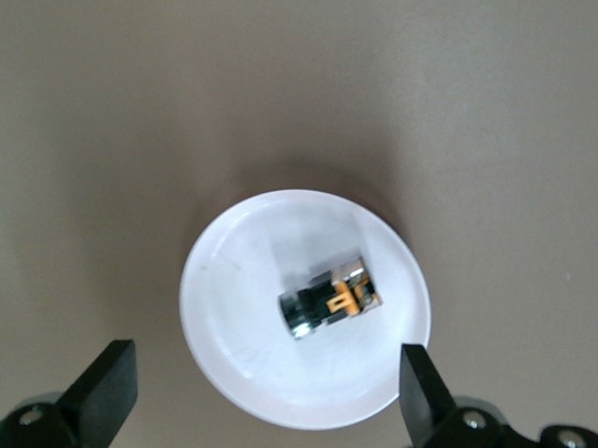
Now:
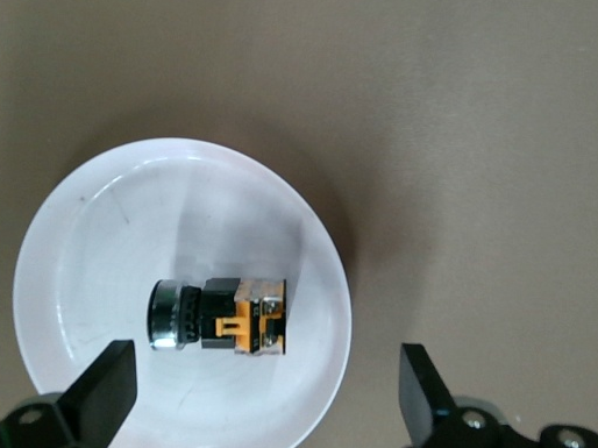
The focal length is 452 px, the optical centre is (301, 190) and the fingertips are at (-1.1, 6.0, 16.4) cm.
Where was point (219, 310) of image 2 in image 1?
[326, 295]
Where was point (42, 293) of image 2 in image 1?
[208, 341]
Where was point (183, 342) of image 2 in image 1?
[313, 327]
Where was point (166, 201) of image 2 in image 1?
[258, 242]
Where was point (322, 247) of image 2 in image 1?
[374, 224]
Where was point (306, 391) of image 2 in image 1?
[411, 323]
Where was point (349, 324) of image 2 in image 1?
[416, 267]
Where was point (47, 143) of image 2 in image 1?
[163, 243]
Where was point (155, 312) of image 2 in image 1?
[287, 315]
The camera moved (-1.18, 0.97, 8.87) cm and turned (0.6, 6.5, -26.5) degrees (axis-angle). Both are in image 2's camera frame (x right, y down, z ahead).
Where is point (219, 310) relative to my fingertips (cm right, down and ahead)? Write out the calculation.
Match in image 1: (326, 295)
Lens distortion: small
Without the rotation = (326, 295) rotated by (-0.6, -6.5, 26.5) degrees = (225, 289)
Parallax in y = 289 - 310 = -21 px
Pixels from centre = 289 - 190 = 99 px
Depth = (focal length * move down - pixels from centre * move ahead) / parallax = (452 * 0.97 - 99 * 8.87) / (-21) = (438.44 - 878.13) / (-21) = -439.69 / (-21) = 20.9 cm
Right of the camera = (x - centre x) * depth / focal length = (219 - 301) * 20.9 / 452 = -3.8 cm
Down from the camera = (y - centre y) * depth / focal length = (310 - 190) * 20.9 / 452 = 5.5 cm
From the fingertips = (right, down, depth) - fingertips = (-3.8, 5.5, 20.9) - (-1.1, 6.0, 16.4) = (-2.7, -0.5, 4.5) cm
If I closed now, would that point be between the fingertips? no
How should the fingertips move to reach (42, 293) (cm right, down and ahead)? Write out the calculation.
Match in image 1: (208, 341)
Lens distortion: small
Without the rotation = (208, 341) rotated by (-0.6, -6.5, 26.5) degrees = (92, 280)
Parallax in x = 92 - 42 = 50 px
Pixels from centre = 92 - 301 = -209 px
Depth = (focal length * move right - pixels from centre * move ahead) / parallax = (452 * (-1.18) - (-209) * 8.87) / 50 = (-533.36 - (-1853.83)) / 50 = 1320.47 / 50 = 26.4 cm
Right of the camera ~ -15.3 cm
Down from the camera ~ 6.1 cm
From the fingertips = (right, down, depth) - fingertips = (-15.3, 6.1, 26.4) - (-1.1, 6.0, 16.4) = (-14.2, 0.1, 10.0) cm
If I closed now, would that point be between the fingertips? no
